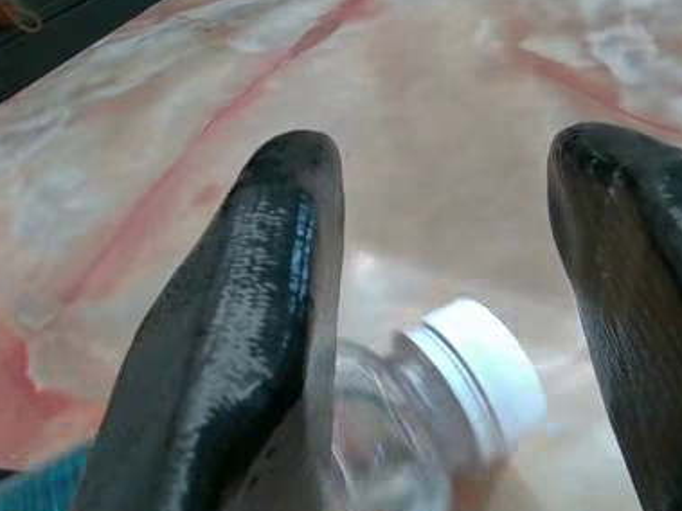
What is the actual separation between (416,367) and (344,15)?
26.3 cm

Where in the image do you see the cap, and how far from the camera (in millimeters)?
(481, 353), 140 millimeters

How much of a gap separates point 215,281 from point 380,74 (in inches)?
9.93

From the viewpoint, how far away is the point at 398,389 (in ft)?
0.478

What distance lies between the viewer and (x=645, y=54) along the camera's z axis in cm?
26.4

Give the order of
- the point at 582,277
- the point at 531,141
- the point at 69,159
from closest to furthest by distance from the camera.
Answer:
the point at 582,277 → the point at 531,141 → the point at 69,159

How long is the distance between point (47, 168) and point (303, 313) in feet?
0.944

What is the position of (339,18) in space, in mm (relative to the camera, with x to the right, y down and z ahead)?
(-1, -119, 360)

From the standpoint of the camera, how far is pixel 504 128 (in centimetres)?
24.9

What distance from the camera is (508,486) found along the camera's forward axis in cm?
14.8

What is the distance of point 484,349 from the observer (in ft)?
0.461

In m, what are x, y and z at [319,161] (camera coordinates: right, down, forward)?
(-0.002, -0.011, 0.082)

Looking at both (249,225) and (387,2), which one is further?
(387,2)

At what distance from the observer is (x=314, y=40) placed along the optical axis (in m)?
0.348

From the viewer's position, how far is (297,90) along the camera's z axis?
309 mm

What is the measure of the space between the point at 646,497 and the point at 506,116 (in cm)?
19.5

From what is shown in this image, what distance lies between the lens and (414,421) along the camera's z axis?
14.5 centimetres

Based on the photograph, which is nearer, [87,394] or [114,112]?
[87,394]
